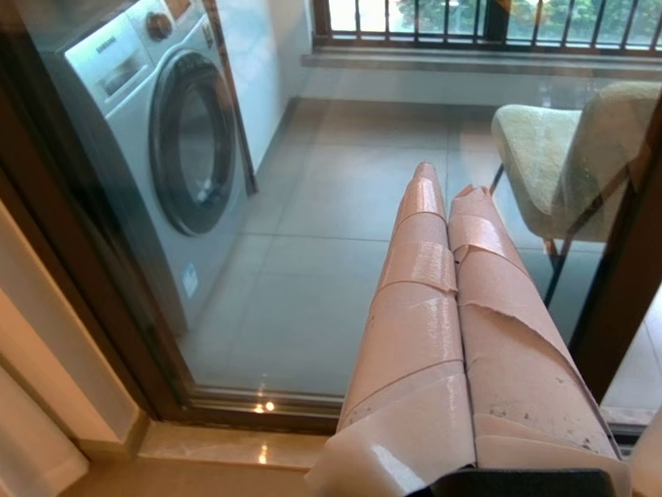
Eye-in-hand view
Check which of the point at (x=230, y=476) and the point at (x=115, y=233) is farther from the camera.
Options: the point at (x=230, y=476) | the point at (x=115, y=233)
the point at (x=230, y=476)
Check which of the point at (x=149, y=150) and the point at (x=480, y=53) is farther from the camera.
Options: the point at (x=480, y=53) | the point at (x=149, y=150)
the point at (x=149, y=150)
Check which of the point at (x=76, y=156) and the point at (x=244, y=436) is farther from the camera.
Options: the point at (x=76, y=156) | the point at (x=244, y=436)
the point at (x=244, y=436)
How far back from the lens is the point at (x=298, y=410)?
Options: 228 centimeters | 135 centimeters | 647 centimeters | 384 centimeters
135 centimeters
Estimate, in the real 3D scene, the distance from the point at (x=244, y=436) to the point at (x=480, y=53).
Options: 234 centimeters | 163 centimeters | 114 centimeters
114 centimeters
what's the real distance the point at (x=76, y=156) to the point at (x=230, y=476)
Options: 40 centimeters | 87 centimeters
87 centimeters
